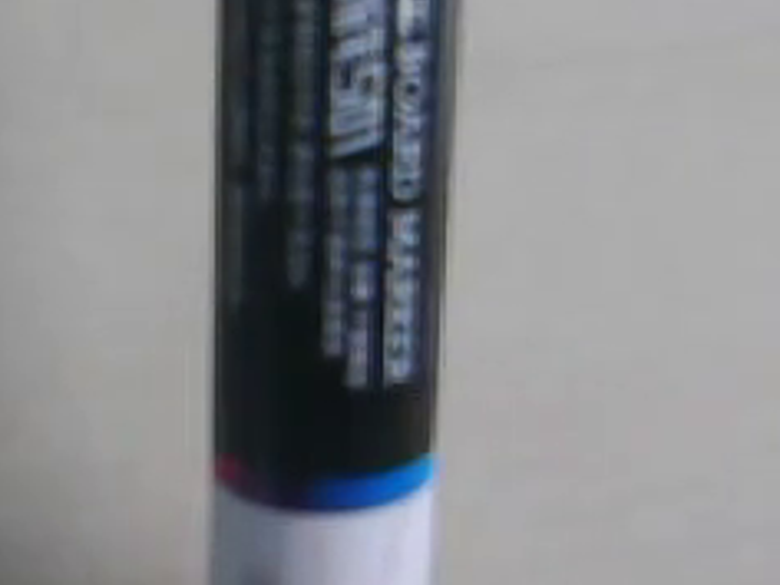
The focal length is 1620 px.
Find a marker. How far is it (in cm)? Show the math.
Pixel: (322, 269)
Edges: (213, 397), (434, 401)
Size in the image = √((434 - 213)² + (401 - 397)²) = 221 px
Physical size ≈ 1.3 cm
Depth = focal length × physical size / size in the image = 1620 × 1.3 / 221 = 9.5 cm
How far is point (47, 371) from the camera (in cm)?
13.0
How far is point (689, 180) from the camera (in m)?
0.129
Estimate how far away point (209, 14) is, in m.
0.123
